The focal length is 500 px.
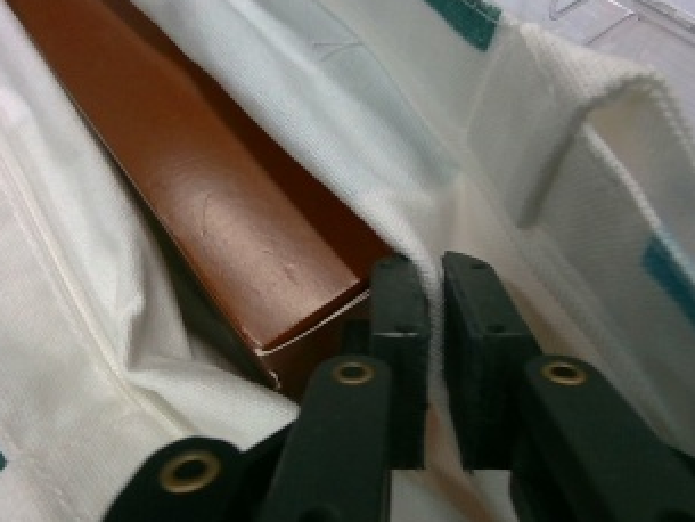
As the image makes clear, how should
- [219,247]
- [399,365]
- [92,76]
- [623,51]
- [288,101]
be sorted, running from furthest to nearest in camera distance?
[623,51], [92,76], [288,101], [219,247], [399,365]

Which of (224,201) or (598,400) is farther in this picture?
(224,201)

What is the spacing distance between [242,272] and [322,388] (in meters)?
0.039

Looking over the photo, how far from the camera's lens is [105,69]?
6.48 inches

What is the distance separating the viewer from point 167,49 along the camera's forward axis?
16.7 cm

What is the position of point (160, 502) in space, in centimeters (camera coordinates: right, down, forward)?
(-2.0, 2.6, 5.4)

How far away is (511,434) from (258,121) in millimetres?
97

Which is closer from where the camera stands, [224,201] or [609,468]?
[609,468]

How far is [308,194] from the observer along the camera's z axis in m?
0.113

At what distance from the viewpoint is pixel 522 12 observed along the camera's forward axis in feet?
0.834

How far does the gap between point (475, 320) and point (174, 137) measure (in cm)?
9.7

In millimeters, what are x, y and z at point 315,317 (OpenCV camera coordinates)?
(-6, 11, 93)

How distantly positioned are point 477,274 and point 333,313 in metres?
0.028

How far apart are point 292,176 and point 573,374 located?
0.077 meters

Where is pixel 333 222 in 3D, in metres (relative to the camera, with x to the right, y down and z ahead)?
(-0.003, -0.008, 0.106)

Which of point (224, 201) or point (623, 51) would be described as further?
point (623, 51)

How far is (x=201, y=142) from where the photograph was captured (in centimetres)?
13.1

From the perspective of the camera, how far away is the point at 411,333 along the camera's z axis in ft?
0.248

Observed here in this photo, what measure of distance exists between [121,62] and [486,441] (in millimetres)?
161

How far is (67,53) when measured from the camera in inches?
6.77

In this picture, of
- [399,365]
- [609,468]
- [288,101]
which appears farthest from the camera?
[288,101]

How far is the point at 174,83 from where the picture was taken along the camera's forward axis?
154 mm

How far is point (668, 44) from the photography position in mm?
241
